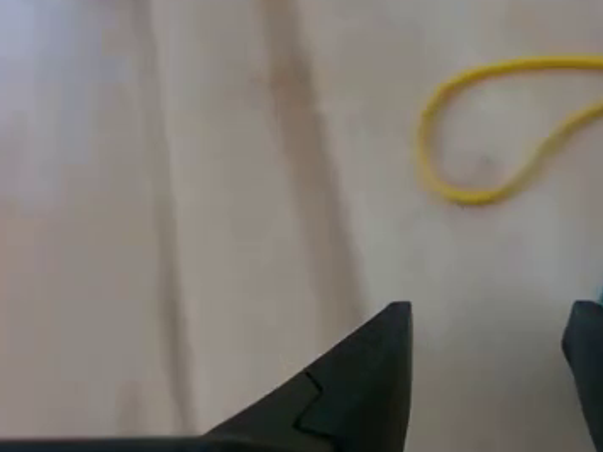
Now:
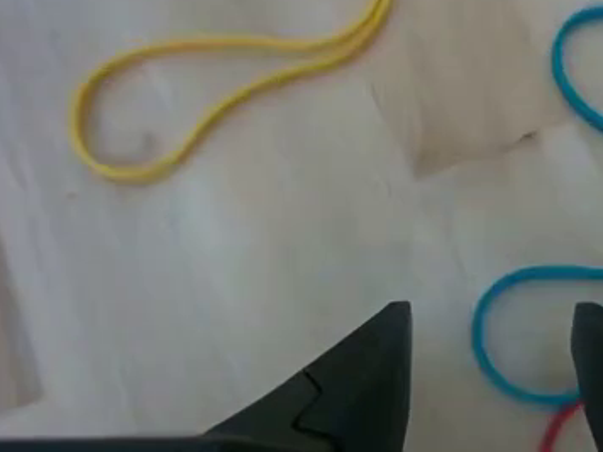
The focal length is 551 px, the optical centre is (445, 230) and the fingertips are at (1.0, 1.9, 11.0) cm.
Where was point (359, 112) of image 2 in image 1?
out of view
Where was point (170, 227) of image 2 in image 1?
[509, 246]
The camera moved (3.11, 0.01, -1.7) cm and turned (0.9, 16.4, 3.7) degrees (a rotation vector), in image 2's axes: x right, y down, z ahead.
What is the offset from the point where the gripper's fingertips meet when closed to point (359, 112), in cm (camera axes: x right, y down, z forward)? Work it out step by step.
Same point in image 1: out of view, so can't triangulate
Estimated depth ~ 13.4 cm
Right of the camera = (x - centre x) * depth / focal length = (359 - 445) * 13.4 / 551 = -2.1 cm
Down from the camera = (y - centre y) * depth / focal length = (112 - 230) * 13.4 / 551 = -2.9 cm
Offset = (right, down, depth) - fingertips = (-2.1, -2.9, 13.4) - (1.0, 1.9, 11.0) = (-3.1, -4.8, 2.4) cm
Between the fingers? no
